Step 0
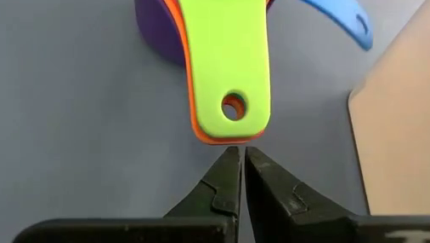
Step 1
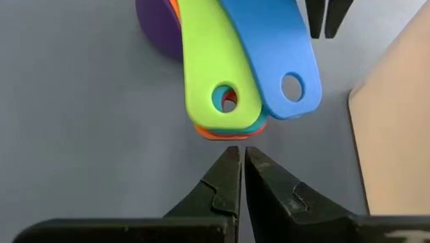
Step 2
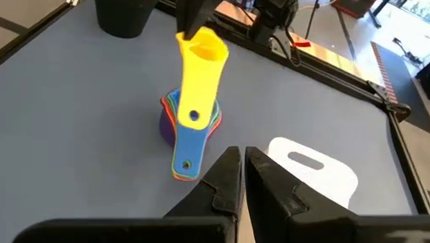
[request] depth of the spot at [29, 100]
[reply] 365 mm
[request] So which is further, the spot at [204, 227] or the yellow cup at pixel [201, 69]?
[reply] the yellow cup at pixel [201, 69]
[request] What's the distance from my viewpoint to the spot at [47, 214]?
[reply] 291 mm
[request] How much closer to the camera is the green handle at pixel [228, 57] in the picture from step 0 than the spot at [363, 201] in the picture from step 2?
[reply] 364 mm
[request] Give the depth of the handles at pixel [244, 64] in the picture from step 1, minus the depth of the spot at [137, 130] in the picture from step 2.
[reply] -288 mm
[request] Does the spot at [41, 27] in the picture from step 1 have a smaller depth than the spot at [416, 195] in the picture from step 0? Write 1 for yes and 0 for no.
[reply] 0
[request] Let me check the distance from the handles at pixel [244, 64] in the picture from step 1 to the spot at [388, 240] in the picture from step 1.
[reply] 82 mm
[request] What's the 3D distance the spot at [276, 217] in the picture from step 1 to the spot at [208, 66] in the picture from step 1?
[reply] 63 mm
